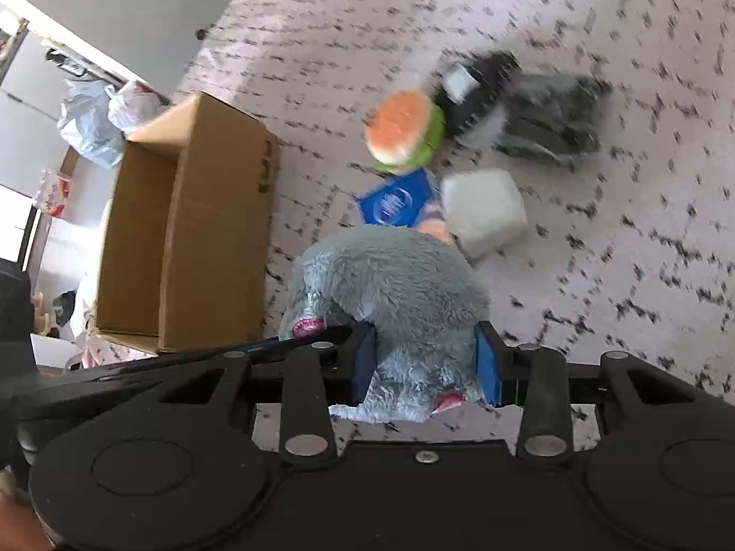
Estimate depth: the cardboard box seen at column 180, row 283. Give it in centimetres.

24.0 cm.

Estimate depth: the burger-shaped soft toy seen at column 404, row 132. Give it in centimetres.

25.1 cm.

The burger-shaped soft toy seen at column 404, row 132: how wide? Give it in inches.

That'd be about 2.1 in.

